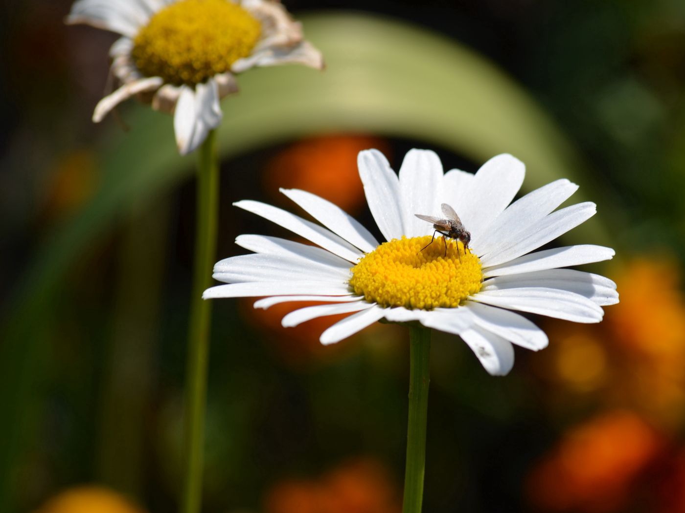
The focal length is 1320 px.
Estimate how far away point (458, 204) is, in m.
0.200
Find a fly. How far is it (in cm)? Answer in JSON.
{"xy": [448, 227], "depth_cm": 19.3}
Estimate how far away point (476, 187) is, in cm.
19.8
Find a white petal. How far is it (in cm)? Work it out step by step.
Position in the image: (275, 289)
Edge pixels: (203, 293), (348, 288)
Apparent span = sqrt((348 - 203)^2 + (293 - 288)^2) = 145 px
Real span ≈ 1.8 cm
Distance from the camera = focal length * real span / apparent span = 1320 * 1.8 / 145 = 16.4 cm
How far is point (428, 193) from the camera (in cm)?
20.0
